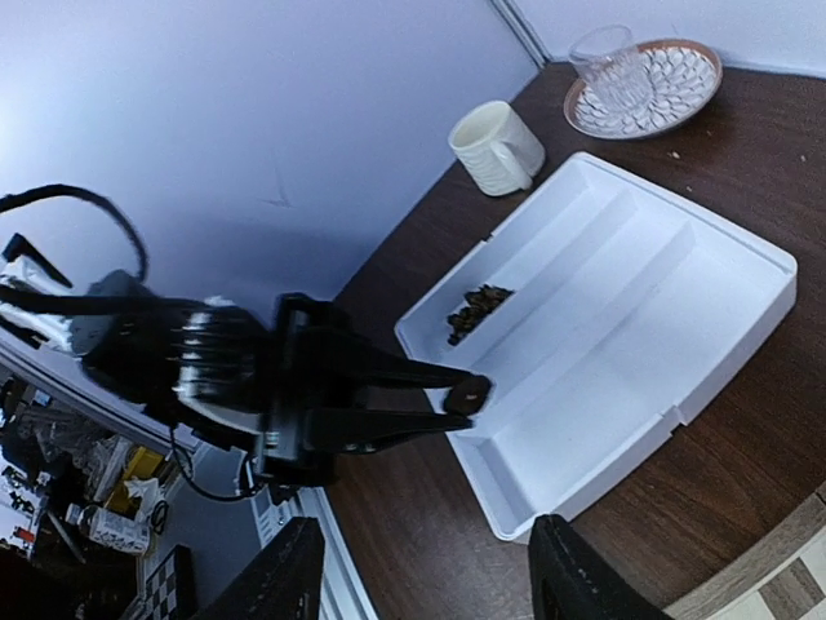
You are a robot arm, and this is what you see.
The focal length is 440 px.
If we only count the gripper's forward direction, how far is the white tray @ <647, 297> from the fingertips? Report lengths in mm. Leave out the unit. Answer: 242
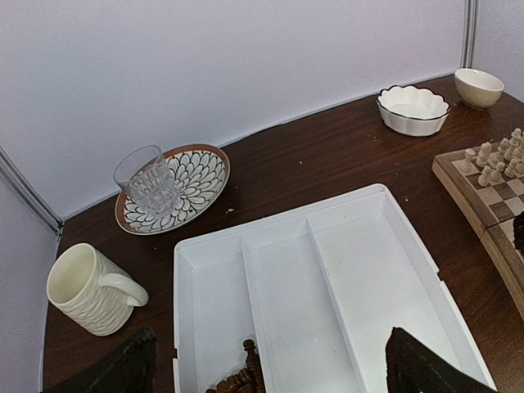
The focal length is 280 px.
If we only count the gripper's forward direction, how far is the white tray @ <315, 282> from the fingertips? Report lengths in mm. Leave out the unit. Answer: 170
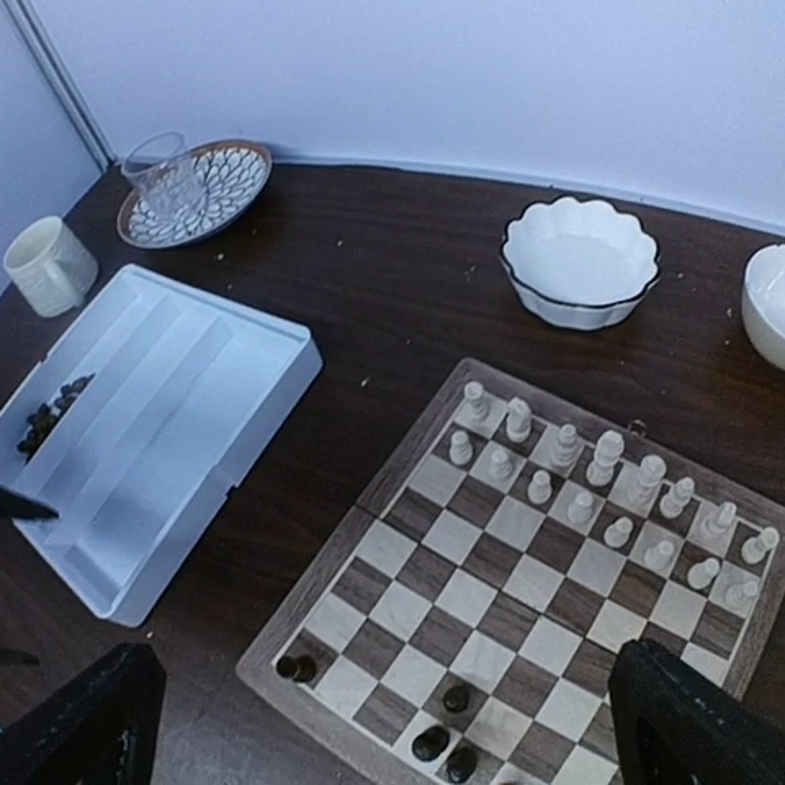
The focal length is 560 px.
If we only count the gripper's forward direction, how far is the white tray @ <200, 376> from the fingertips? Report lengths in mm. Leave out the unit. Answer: 391
